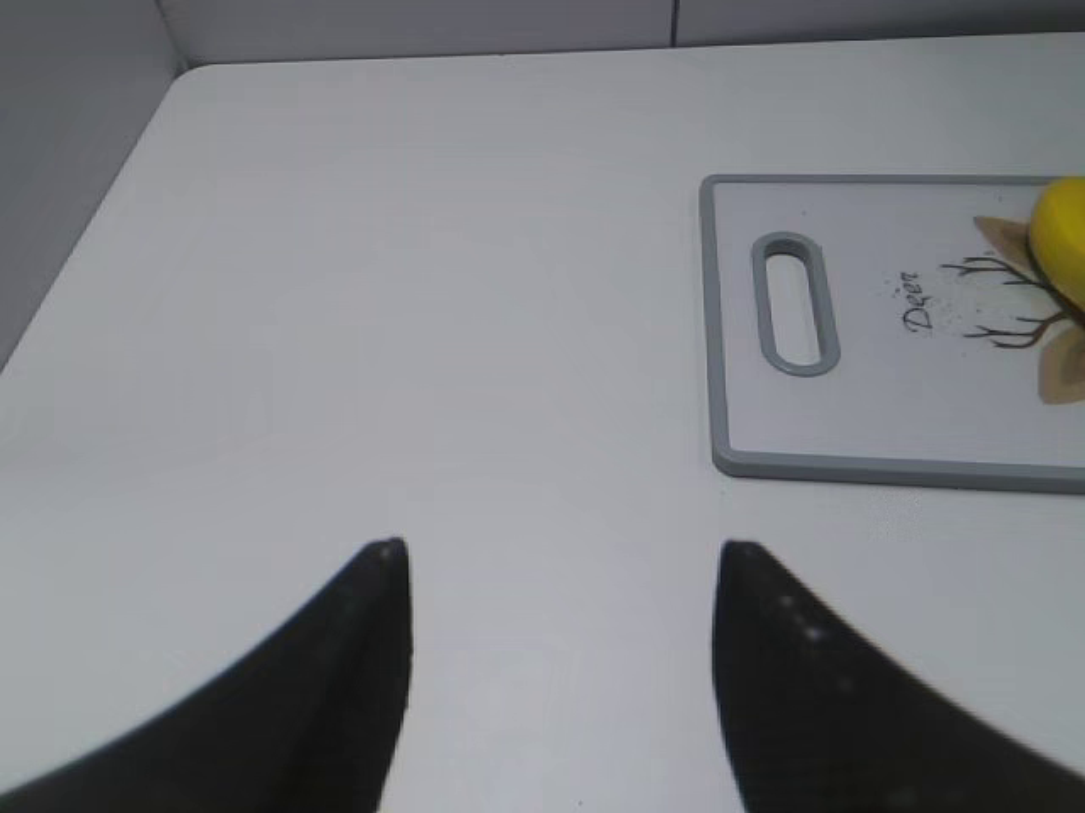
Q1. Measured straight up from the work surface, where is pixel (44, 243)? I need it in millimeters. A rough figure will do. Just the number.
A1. 20

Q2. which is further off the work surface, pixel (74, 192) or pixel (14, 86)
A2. pixel (14, 86)

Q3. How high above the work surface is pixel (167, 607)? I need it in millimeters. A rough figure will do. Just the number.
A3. 0

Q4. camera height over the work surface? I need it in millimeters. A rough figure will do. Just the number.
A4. 346

